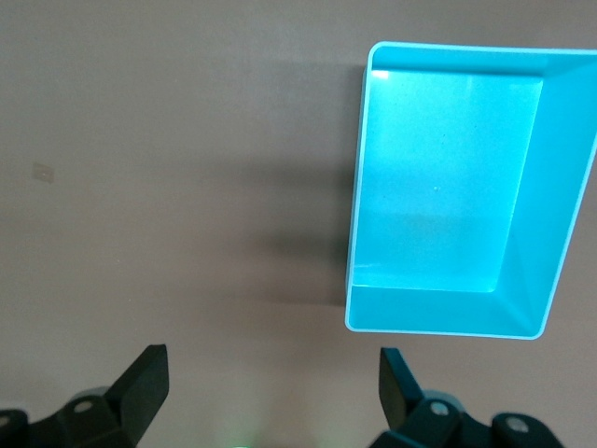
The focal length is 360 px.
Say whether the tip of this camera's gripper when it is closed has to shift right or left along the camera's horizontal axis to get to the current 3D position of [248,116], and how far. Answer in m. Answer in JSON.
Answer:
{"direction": "left", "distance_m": 0.057}

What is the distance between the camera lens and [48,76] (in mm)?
457

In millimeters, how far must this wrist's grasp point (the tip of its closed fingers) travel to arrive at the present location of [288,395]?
480

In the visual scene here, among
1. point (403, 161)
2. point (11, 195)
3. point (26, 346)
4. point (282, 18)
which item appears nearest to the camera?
point (282, 18)

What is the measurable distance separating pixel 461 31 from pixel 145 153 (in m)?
0.427

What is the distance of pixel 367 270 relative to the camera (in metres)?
0.519

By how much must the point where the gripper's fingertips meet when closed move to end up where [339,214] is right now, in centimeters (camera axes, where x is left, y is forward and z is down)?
(-6.3, 33.5, -7.5)

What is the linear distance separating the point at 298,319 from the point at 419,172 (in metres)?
0.276

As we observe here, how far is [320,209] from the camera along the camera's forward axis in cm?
49.8

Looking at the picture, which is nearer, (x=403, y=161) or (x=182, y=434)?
(x=403, y=161)

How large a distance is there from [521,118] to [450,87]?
10.2 cm

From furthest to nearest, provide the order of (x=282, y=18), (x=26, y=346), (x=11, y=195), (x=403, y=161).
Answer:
(x=26, y=346), (x=11, y=195), (x=403, y=161), (x=282, y=18)

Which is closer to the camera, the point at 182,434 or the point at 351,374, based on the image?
the point at 351,374

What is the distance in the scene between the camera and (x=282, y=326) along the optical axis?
21.75 inches

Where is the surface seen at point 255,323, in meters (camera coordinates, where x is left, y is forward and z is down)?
(0.070, 0.553, 0.150)

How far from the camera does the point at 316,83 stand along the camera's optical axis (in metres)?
0.451

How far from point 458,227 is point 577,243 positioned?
17.4 cm

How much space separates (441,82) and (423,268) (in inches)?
9.78

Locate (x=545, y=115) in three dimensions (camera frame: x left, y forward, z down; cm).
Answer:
(-29.9, 43.7, -13.5)

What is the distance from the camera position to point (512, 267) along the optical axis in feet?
1.588

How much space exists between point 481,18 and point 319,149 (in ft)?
0.806

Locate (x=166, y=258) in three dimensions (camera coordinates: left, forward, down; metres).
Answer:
(0.196, 0.526, 0.048)

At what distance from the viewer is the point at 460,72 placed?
440mm

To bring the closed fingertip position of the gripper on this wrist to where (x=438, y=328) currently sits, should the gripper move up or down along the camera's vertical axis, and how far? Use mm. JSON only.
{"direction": "down", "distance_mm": 65}

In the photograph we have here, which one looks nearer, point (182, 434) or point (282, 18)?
point (282, 18)

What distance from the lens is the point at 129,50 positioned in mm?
446

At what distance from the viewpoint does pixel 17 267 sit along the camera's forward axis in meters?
0.538
